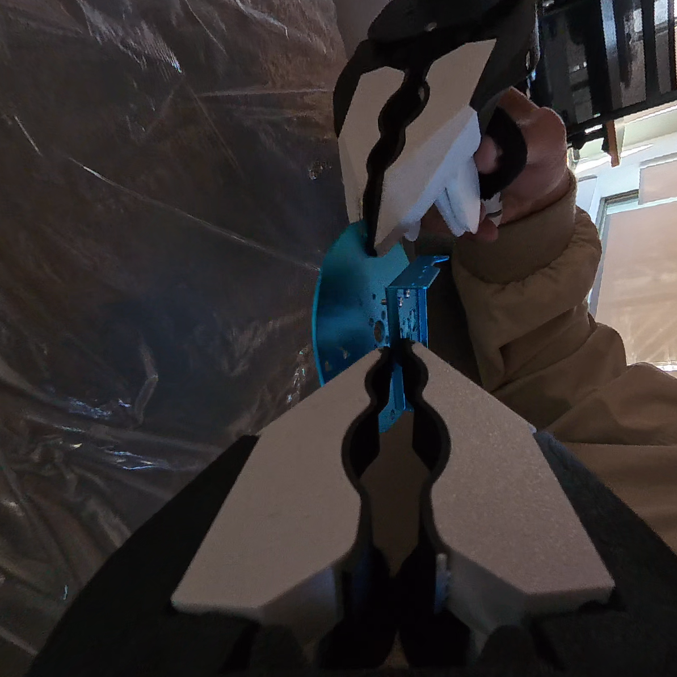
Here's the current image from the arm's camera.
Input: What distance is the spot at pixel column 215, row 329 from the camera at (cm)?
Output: That's 20.1 centimetres.
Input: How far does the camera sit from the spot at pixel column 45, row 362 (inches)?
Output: 6.0 inches from the camera.
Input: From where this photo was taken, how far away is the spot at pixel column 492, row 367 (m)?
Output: The camera is 0.391 metres from the spot at pixel column 492, row 367.
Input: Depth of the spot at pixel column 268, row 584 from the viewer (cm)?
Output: Maybe 6.5 centimetres.
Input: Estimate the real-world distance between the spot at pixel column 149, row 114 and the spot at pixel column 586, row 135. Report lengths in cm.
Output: About 251.7 centimetres, straight-line.
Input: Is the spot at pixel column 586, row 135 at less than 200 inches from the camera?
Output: yes
